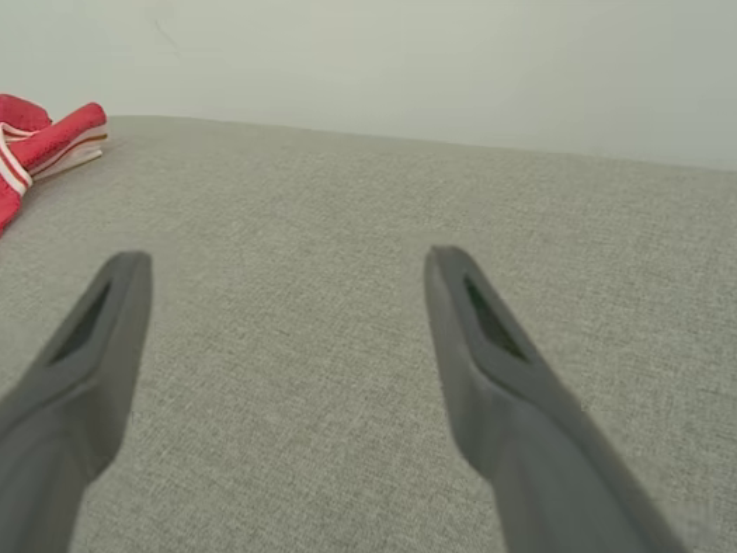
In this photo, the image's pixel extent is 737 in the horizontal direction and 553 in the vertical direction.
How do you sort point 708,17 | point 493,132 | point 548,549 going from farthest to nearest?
point 493,132, point 708,17, point 548,549

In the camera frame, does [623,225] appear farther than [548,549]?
Yes

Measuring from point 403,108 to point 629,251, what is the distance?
37.4 centimetres

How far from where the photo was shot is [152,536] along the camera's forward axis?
8.28 inches

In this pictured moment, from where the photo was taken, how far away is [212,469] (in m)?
0.226

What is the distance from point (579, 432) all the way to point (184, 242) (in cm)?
29.5

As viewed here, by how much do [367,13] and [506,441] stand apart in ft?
1.876

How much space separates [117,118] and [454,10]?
0.974 feet

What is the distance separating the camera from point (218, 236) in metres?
0.349

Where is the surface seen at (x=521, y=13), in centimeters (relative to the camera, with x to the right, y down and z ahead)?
(11.7, -20.4, 53.4)

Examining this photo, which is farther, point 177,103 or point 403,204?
point 177,103

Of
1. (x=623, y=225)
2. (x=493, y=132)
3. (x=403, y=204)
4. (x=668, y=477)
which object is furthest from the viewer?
(x=493, y=132)

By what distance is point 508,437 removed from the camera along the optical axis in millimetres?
84

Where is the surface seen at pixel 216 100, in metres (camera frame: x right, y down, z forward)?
(-0.168, -0.195, 0.744)

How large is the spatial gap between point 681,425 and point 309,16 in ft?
1.718

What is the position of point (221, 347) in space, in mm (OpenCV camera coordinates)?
(-59, 28, 273)

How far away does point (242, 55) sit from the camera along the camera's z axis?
2.273ft

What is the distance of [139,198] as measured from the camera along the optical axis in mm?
407

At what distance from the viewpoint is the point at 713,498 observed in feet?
0.642

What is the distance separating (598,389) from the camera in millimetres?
232

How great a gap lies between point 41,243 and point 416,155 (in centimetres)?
22.2

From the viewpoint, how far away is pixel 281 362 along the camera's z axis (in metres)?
0.262

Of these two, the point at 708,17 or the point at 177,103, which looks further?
the point at 177,103
